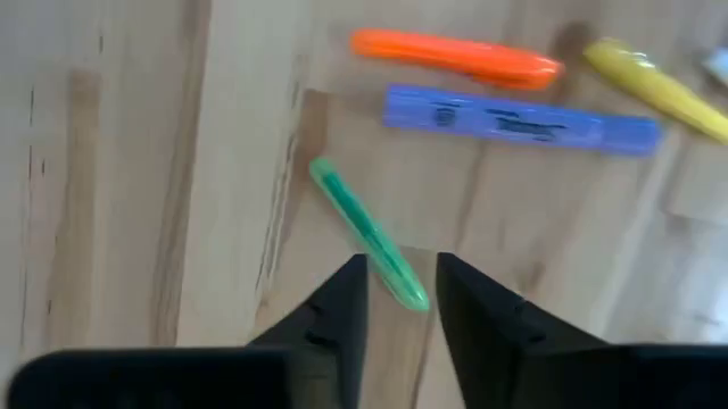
1. How wide should I open the fingers to get around the purple marker located at (423, 108)?
A. 1.7 centimeters
B. 3.5 centimeters
A
2. Which is further off, the purple marker located at (423, 108) or the green marker located at (398, 274)?
A. the green marker
B. the purple marker
A
3. how big is the purple marker located at (423, 108) lengthwise
A. 37.3 centimeters
B. 7.2 centimeters
C. 12.5 centimeters
D. 21.6 centimeters
C
4. Distance of the yellow highlighter located at (622, 64) from the lens?
A. 15.8 centimeters
B. 9.6 centimeters
A
5. What depth would a depth sensor at the camera report for the orange marker located at (506, 67)?
A. 9.9 centimeters
B. 15.5 centimeters
B
